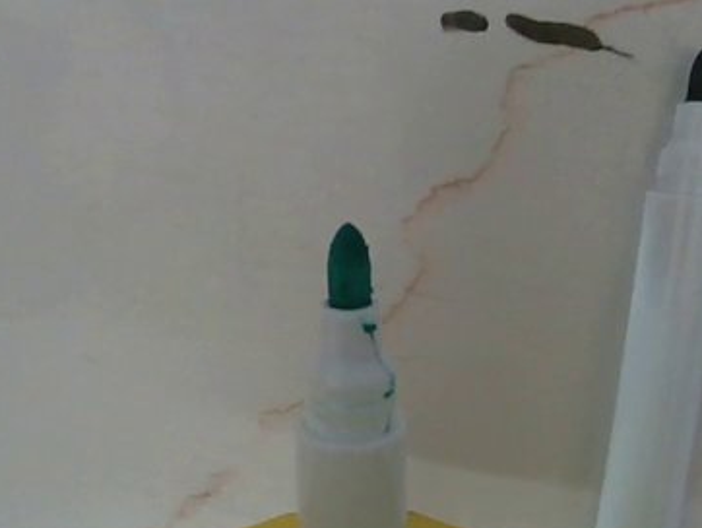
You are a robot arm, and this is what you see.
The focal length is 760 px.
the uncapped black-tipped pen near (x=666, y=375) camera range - 91 mm
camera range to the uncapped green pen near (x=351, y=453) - 60 mm
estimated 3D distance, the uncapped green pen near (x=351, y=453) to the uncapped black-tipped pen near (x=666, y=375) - 48 mm
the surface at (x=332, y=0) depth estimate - 95 mm
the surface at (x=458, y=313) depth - 99 mm
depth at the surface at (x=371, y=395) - 61 mm
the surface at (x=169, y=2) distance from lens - 99 mm
